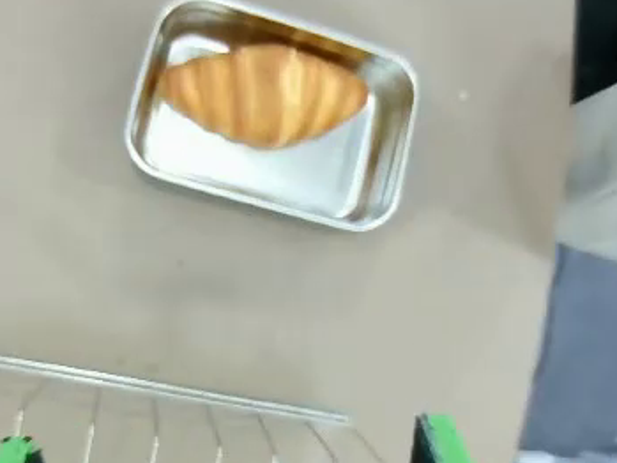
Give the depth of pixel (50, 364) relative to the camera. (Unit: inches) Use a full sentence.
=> In camera coordinates, pixel (50, 364) has a depth of 16.9 inches.
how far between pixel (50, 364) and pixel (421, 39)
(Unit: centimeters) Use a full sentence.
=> distance from pixel (50, 364) to pixel (421, 39) is roughly 39.1 centimeters
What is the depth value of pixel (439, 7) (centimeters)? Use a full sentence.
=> From the lens, pixel (439, 7) is about 52.7 centimeters away.
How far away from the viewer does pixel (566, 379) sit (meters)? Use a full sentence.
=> The depth of pixel (566, 379) is 1.542 meters.
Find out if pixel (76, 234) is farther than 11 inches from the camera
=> yes
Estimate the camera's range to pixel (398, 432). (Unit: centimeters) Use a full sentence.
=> In camera coordinates, pixel (398, 432) has a depth of 48.8 centimeters.
